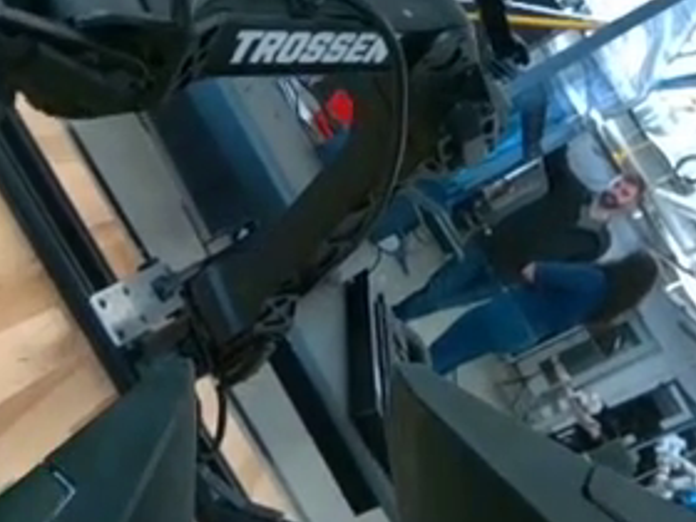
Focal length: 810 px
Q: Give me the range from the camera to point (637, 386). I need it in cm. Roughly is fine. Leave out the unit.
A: 484
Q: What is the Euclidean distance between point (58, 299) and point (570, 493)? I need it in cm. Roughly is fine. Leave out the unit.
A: 64
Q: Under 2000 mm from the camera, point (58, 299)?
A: yes
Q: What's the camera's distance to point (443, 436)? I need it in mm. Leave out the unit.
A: 87
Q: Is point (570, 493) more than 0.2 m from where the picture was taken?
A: no
